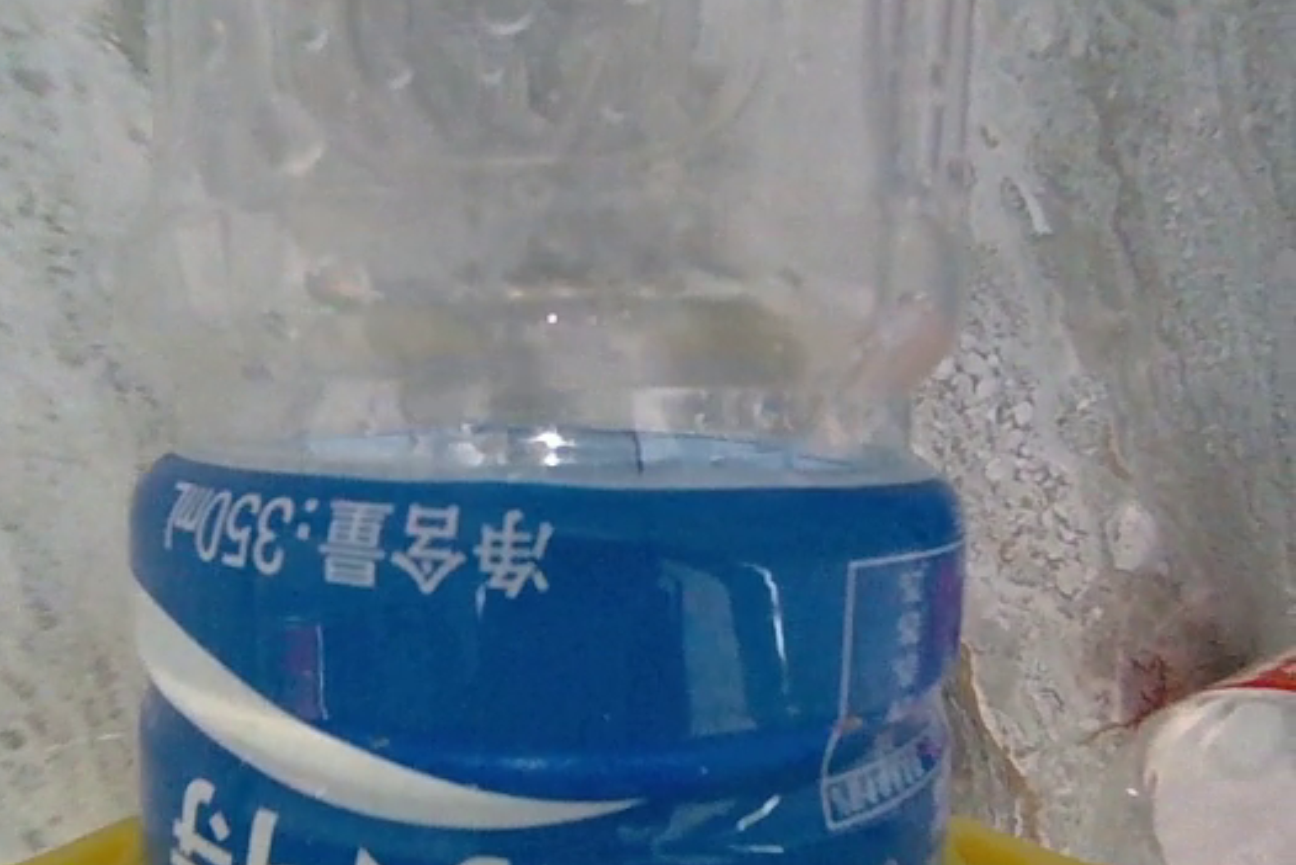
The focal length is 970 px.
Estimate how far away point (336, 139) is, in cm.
11.2
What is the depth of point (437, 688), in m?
0.058
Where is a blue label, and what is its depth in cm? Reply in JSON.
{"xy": [543, 789], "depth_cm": 5.7}
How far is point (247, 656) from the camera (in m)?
0.062
